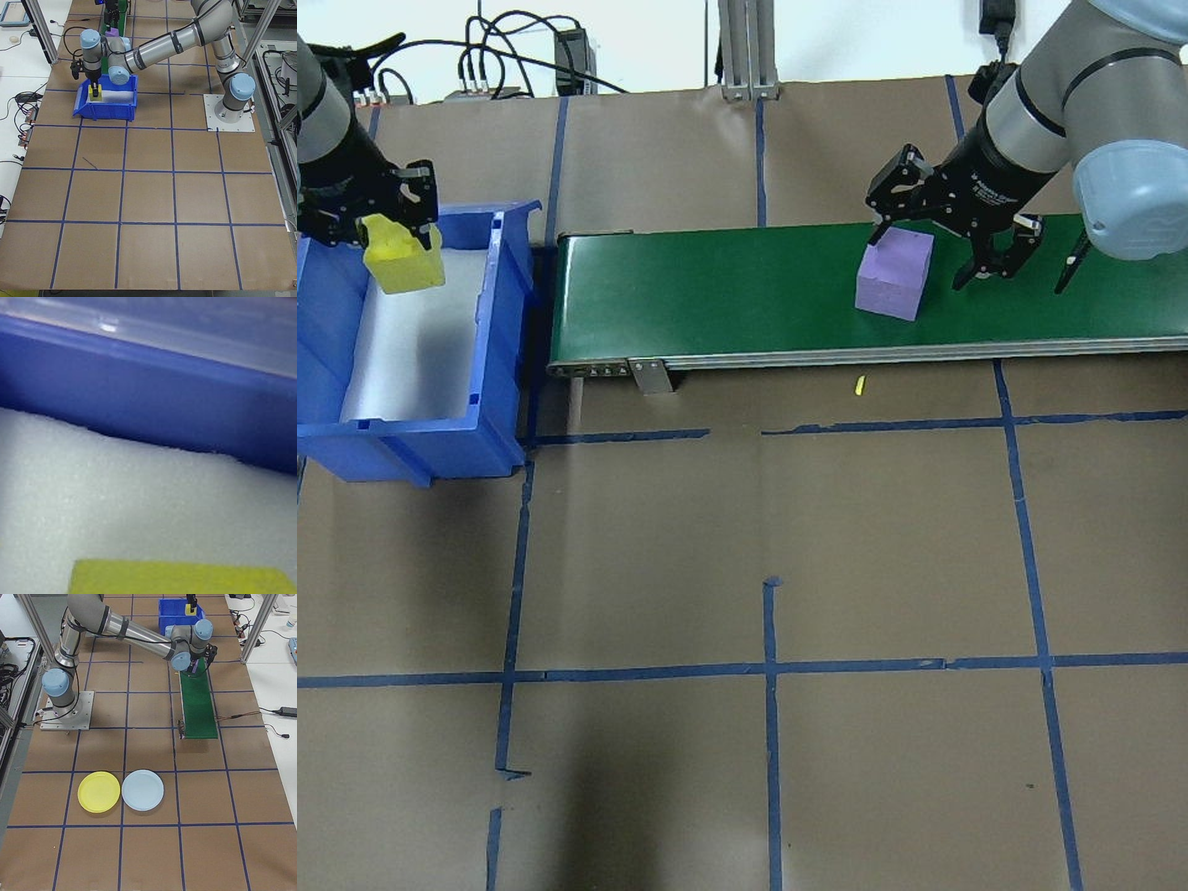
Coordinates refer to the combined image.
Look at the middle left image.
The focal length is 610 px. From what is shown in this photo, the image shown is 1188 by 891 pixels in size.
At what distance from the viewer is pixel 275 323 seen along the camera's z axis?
174 millimetres

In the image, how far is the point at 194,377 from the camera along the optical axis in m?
0.166

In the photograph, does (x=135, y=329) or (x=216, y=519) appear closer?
(x=135, y=329)

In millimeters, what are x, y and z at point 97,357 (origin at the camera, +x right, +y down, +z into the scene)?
(-14, -24, 166)

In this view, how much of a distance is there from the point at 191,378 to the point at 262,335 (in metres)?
0.023

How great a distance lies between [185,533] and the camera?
0.199 m

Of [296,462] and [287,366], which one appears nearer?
[287,366]

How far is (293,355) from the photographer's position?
0.166 m

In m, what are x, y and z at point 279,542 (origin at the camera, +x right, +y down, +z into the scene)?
(0.043, 0.032, 0.200)

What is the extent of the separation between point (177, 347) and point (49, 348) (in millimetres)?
35

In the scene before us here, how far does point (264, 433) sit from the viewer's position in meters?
0.188

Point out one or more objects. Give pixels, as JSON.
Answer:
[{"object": "clear flat strip", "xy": [260, 334]}]

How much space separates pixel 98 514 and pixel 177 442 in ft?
0.117

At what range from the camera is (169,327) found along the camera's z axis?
0.164 m

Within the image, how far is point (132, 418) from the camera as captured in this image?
19.5cm

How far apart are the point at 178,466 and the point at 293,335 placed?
0.180ft

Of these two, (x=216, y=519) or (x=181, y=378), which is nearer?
(x=181, y=378)

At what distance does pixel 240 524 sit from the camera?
0.200 metres
